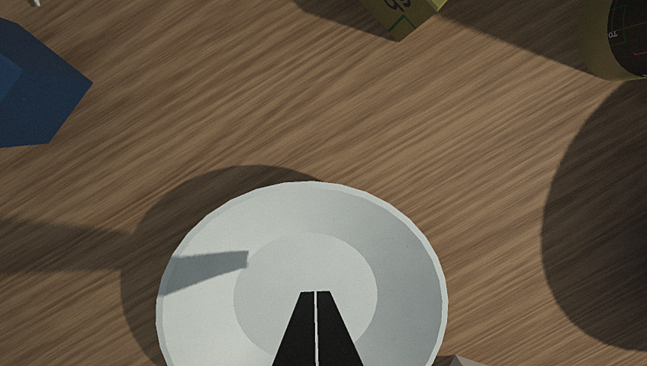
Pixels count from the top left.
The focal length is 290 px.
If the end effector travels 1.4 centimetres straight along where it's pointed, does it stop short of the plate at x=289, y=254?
Yes.
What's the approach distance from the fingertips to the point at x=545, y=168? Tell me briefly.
Looks like 4.3 centimetres.
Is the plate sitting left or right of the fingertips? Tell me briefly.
Left, judging by the image.
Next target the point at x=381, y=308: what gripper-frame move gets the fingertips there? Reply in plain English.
3.7 centimetres to the right, 2.9 centimetres down and 3.2 centimetres forward, relative to the hand.
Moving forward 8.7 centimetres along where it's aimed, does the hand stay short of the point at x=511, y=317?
No.
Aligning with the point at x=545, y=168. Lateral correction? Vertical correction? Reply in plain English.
12.6 centimetres to the right and 4.8 centimetres up, then it's aligned.
